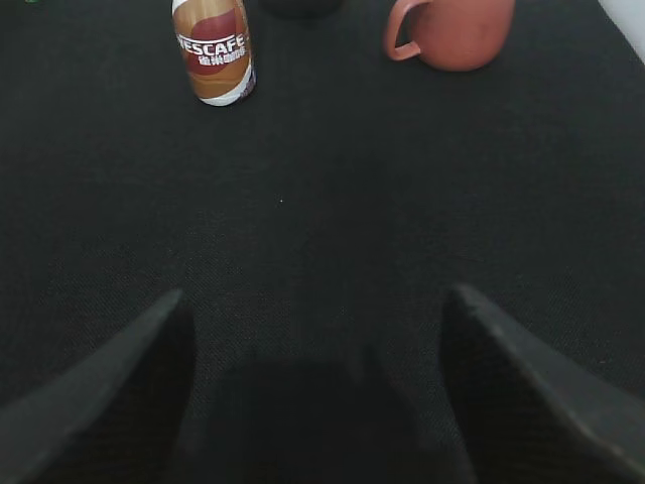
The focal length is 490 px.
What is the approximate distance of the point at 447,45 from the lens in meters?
0.288

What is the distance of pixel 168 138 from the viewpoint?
0.288 m

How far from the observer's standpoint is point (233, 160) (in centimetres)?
27.5

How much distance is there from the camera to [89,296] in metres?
0.226

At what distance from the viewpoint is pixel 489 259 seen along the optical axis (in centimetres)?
22.9

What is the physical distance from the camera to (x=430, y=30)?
0.939 ft

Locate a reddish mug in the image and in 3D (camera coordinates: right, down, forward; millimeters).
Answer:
(454, 30), at (72, -108, 279)

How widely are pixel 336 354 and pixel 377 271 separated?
4.4 cm

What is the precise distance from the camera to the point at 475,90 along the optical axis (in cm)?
30.1

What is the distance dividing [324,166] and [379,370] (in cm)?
11.6

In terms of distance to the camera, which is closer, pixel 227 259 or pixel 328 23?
pixel 227 259

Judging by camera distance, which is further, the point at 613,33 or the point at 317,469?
the point at 613,33

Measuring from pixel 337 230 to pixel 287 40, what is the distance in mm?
167

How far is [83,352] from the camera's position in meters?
0.209

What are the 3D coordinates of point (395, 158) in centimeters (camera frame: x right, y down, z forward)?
(3.9, -3.6, 27.1)

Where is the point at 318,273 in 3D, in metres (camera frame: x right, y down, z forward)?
(-0.003, 0.023, 0.229)

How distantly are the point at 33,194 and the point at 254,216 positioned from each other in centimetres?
12.1

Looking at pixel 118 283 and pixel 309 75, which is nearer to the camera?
pixel 118 283
